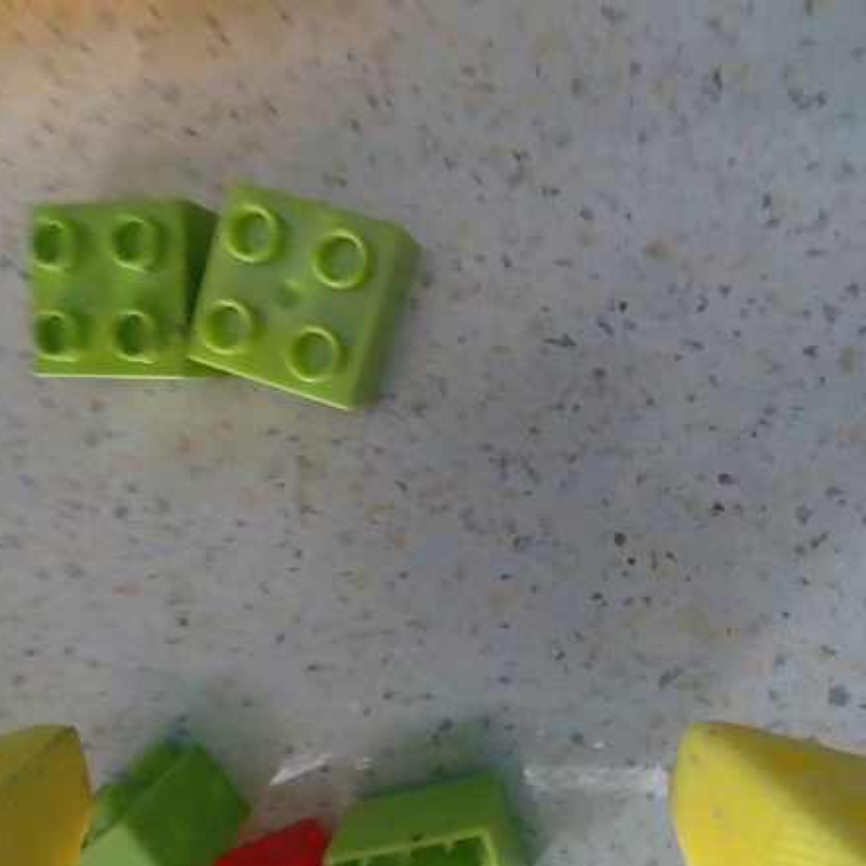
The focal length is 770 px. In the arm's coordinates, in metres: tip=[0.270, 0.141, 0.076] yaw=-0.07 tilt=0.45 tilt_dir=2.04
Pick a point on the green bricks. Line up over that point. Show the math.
Green bricks: pixel (216, 291)
Where the gripper would land: (449, 630)
Offset right in the image ≈ -0.037 m
Offset up in the image ≈ 0.064 m
Image right, in the arm's axes = (cos(yaw), sin(yaw)) = (cos(-0.07), sin(-0.07)) = (0.998, -0.070)
Image up, in the arm's axes = (-sin(yaw), cos(yaw)) = (0.070, 0.998)
Move = offset right * image right + offset up * image up = -0.037 * (0.998, -0.070) + 0.064 * (0.070, 0.998) = (-0.032, 0.066) m
New position = tip + move = (0.270, 0.141) + (-0.032, 0.066) = (0.238, 0.207) m
Distance to move = sqrt((-0.032)^2 + 0.066^2) = 0.073 m
Lined up already (within 0.02 m)? 0.073 >= 0.02, so no
